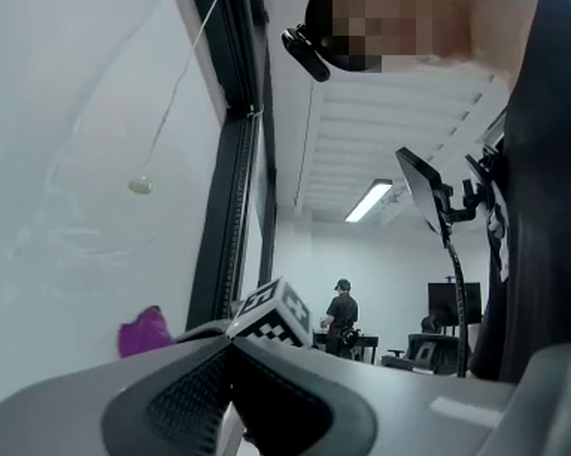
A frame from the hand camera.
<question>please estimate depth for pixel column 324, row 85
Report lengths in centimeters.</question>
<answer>166.1 cm.</answer>
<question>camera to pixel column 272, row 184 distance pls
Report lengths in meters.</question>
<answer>2.924 m.</answer>
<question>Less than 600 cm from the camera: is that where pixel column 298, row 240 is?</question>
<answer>Yes.</answer>
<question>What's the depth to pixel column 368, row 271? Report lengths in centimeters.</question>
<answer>400.3 cm.</answer>
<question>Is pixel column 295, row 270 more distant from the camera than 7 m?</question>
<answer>No.</answer>
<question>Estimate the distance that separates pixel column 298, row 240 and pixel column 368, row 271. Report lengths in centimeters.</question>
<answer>137.0 cm.</answer>
